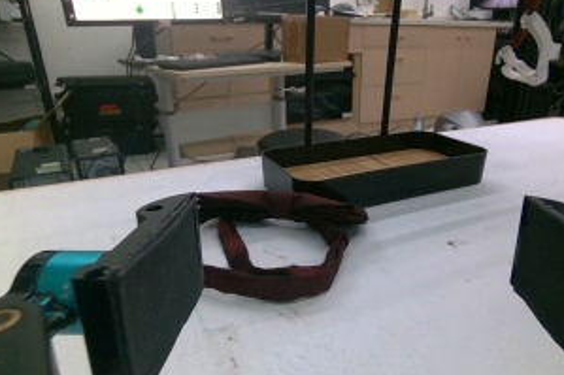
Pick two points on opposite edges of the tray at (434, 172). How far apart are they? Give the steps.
True span: about 20.3 cm
Opposite edges: (264, 183), (485, 157)
Span in the image = sqrt((485 - 264)^2 + (183 - 157)^2) = 223 px
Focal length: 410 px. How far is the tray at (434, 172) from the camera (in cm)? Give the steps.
Depth = focal length * true span / span in the image = 410 * 20.3 / 223 = 37.3 cm
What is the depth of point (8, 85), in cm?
233.1
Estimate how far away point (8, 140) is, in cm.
192.2
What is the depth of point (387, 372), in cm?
17.5
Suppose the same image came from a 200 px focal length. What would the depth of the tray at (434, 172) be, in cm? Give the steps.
Depth = focal length * true span / span in the image = 200 * 20.3 / 223 = 18.2 cm
